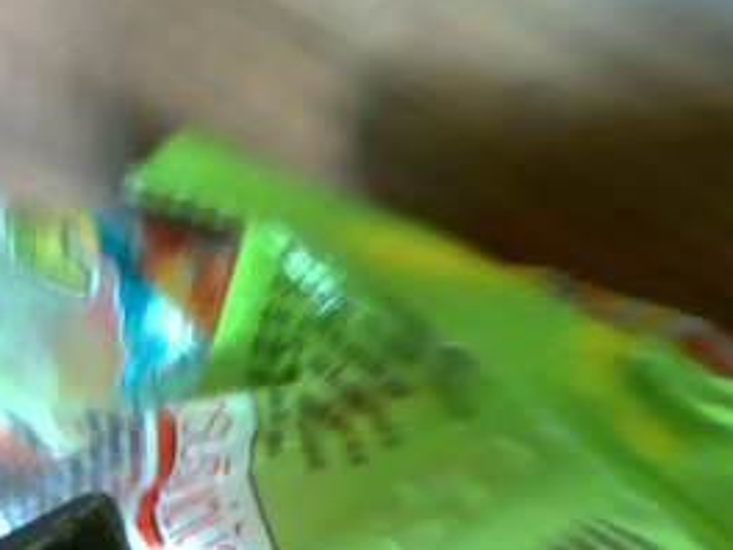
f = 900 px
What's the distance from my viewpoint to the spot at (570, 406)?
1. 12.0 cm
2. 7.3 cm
1. 12.0 cm
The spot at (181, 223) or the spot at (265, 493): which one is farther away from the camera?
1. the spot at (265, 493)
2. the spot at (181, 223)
2. the spot at (181, 223)
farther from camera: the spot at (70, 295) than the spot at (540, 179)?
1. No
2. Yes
2. Yes
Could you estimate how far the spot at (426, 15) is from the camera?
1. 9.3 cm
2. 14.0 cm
2. 14.0 cm
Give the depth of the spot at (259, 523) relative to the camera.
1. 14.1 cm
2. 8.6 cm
1. 14.1 cm
